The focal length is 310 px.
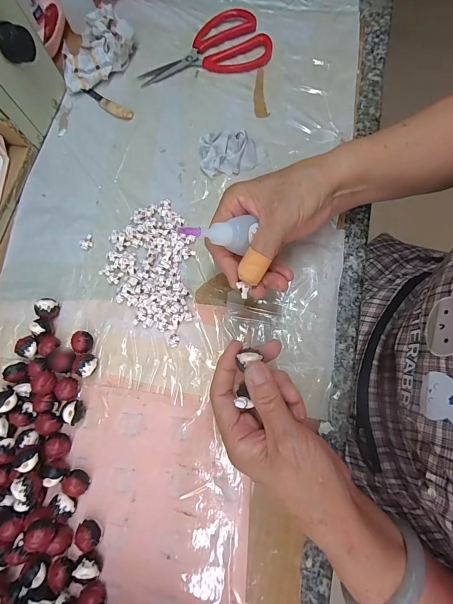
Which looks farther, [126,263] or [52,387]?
[126,263]

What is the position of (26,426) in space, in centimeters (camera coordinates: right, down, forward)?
(-17.6, 11.0, 27.6)

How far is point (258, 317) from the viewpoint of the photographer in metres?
0.294

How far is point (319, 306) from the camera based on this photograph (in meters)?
0.294

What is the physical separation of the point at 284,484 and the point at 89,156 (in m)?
0.387

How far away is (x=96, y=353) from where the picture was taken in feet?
0.972

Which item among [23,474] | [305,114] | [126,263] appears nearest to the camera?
[23,474]

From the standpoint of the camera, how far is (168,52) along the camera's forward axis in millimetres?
394

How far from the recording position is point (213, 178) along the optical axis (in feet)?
1.097

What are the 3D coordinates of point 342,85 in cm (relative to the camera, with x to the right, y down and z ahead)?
(14.1, -26.2, 36.4)

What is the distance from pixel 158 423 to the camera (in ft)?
0.905

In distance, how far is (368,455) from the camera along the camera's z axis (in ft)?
1.031

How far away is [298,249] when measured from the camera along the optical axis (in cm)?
31.4

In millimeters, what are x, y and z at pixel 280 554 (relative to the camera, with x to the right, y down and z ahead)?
(43, 199, 244)

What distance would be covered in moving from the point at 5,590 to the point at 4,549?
0.028 m

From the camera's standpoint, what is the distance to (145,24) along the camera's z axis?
0.409m

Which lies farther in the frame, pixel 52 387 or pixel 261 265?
pixel 52 387

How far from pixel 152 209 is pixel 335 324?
223 millimetres

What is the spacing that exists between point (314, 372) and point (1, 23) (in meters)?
0.446

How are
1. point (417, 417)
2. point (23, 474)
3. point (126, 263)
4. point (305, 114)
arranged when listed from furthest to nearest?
point (305, 114) > point (126, 263) > point (23, 474) > point (417, 417)

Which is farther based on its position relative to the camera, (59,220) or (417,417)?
(59,220)

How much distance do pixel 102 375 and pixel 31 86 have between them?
332 millimetres

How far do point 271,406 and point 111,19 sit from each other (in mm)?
493
